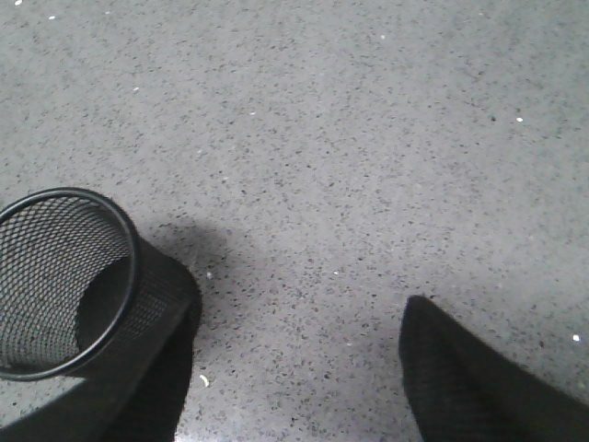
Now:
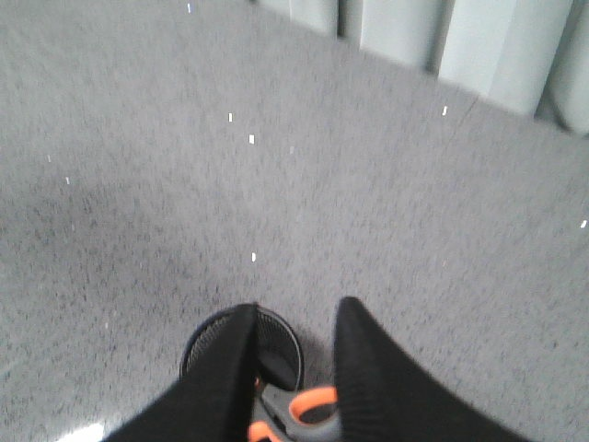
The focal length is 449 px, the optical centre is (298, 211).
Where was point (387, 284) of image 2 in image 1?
[269, 128]
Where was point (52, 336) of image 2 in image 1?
out of view
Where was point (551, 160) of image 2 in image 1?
out of view
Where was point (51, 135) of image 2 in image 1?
out of view
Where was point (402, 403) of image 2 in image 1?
on the gripper
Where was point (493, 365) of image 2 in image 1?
[420, 174]
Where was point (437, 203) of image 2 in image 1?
[308, 15]
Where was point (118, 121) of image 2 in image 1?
out of view
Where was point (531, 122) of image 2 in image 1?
out of view
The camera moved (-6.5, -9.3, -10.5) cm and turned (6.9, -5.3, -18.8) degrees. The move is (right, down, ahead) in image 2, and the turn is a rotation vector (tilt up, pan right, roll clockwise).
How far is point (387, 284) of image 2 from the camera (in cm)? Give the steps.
Same point in image 1: (269, 128)
Lens distortion: small
Corrected for the turn = (269, 128) rotated by (-6.9, 5.3, 18.8) degrees = (329, 184)
Parallax in y = 184 − 284 = -100 px
Pixels from centre = 184 − 211 = -27 px
Depth = (focal length × move down − pixels from centre × move ahead) ÷ parallax = (449 × (-9.3) − (-27) × (-10.5)) ÷ (-100) = (-4175.7 − 283.5) ÷ (-100) = -4459.2 ÷ (-100) = 44.6 cm
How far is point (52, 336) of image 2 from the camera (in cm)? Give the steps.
Same point in image 1: out of view, so can't triangulate
Depth ≈ 43.3 cm
